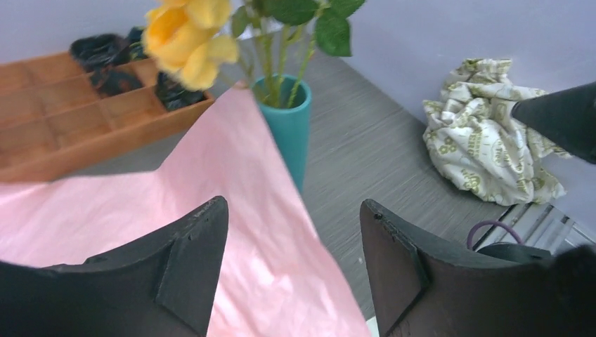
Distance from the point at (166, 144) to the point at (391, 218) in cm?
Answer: 50.4
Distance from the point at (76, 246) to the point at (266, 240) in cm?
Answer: 26.9
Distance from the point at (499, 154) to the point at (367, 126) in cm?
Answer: 24.8
